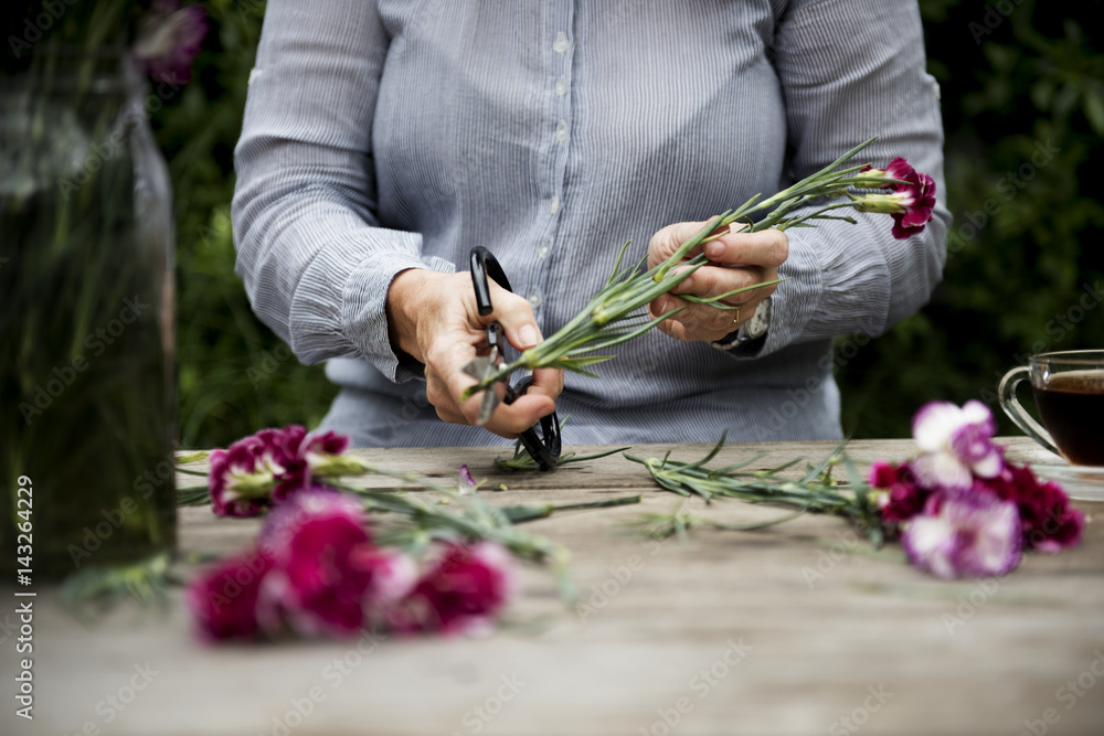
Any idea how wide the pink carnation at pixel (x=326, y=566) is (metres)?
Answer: 0.061 m
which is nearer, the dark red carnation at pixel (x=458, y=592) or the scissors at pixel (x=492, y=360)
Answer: the dark red carnation
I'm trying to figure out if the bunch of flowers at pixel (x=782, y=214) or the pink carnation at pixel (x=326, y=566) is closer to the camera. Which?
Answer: the pink carnation
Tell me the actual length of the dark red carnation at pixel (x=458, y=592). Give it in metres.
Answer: 0.065 m
